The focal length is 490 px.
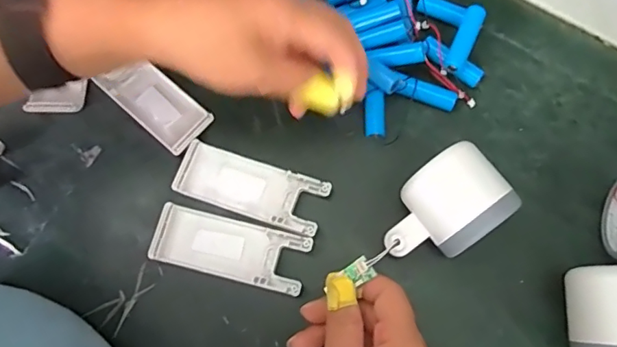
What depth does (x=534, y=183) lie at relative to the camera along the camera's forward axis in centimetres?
34.4

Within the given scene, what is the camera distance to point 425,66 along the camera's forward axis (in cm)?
35.9

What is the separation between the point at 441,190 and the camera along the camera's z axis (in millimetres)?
296

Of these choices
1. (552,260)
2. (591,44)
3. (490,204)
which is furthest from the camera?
(591,44)

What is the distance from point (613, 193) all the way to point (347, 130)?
18.6 cm

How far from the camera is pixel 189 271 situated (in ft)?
1.148

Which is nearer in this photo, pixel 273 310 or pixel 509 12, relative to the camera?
pixel 273 310

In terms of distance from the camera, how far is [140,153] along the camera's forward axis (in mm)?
383

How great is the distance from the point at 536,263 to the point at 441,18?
19.0cm

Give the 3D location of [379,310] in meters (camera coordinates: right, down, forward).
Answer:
(0.041, 0.080, 0.287)

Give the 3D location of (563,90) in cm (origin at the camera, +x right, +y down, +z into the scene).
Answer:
(19.0, -6.2, 35.7)

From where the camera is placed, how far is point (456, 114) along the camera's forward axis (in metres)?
0.361

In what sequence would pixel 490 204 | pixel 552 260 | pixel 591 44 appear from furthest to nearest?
pixel 591 44 > pixel 552 260 > pixel 490 204

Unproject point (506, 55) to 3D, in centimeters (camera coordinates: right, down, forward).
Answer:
(15.1, -8.9, 36.7)

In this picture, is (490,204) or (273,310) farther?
(273,310)

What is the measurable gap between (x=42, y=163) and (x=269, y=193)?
0.170 metres

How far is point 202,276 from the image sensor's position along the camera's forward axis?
34.9 cm

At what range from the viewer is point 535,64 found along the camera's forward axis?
364 mm

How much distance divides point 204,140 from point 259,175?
5.0 cm

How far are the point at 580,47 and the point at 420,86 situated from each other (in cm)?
12.9

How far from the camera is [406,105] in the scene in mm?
365

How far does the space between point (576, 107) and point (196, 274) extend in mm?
299
